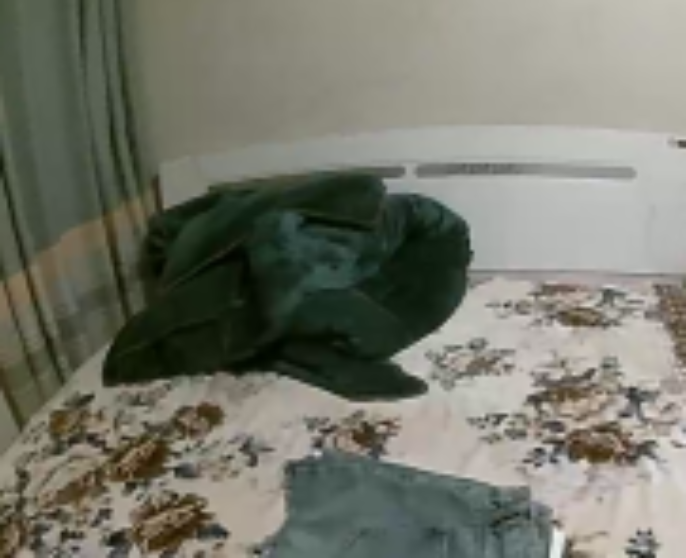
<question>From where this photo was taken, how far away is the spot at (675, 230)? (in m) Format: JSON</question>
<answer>{"result_m": 1.72}</answer>
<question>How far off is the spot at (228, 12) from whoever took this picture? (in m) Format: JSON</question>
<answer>{"result_m": 1.91}</answer>
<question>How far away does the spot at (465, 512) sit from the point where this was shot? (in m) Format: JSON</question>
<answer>{"result_m": 0.62}</answer>
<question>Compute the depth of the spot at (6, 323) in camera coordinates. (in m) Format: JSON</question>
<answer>{"result_m": 1.52}</answer>
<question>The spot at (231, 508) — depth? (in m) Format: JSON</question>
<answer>{"result_m": 0.99}</answer>
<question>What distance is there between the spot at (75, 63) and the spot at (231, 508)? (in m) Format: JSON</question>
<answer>{"result_m": 1.52}</answer>
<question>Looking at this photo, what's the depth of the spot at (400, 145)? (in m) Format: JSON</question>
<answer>{"result_m": 1.90}</answer>
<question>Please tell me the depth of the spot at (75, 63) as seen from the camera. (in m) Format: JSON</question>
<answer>{"result_m": 1.74}</answer>
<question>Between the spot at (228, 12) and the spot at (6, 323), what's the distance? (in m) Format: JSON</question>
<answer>{"result_m": 1.19}</answer>
